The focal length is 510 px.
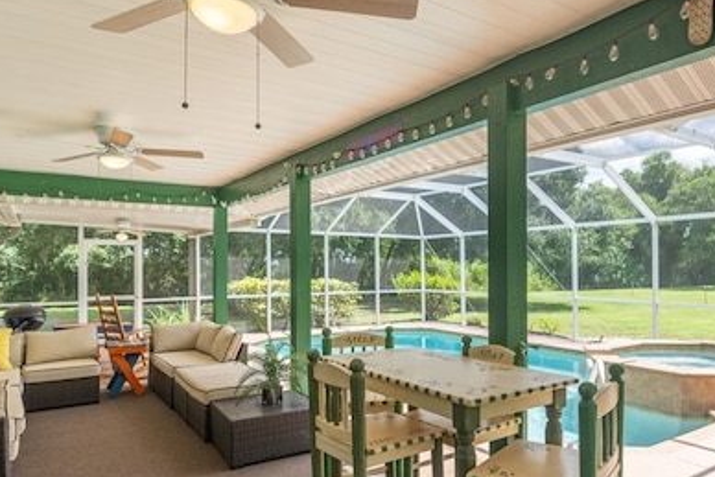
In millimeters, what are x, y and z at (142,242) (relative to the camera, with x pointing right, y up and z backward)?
(-4191, -97, -11238)

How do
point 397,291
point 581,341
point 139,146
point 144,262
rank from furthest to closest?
point 397,291, point 144,262, point 581,341, point 139,146

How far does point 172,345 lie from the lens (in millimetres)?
7325

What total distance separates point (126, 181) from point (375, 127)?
194 inches

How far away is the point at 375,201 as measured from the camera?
12.6 m

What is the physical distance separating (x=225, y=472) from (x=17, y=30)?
10.7ft

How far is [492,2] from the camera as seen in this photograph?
2563mm

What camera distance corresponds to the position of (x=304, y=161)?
19.8 feet

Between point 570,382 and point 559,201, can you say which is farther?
point 559,201

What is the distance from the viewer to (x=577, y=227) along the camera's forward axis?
9.15 m

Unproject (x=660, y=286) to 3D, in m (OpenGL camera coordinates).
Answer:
(5.42, -0.85, -8.38)

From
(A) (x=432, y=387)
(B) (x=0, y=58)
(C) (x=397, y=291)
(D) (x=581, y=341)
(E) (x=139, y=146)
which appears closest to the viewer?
(A) (x=432, y=387)

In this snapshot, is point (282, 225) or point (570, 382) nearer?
point (570, 382)

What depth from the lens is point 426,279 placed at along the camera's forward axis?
528 inches

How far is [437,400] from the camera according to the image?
2.11 metres

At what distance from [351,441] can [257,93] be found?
9.51 feet

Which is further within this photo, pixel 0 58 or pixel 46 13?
pixel 0 58

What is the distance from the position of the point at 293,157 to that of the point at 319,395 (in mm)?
4195

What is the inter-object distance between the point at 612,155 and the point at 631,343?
10.9 feet

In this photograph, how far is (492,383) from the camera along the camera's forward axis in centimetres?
218

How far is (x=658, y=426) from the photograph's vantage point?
17.5 ft

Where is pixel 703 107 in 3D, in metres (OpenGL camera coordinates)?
(2.18, 0.83, -2.95)

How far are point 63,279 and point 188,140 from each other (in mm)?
6452
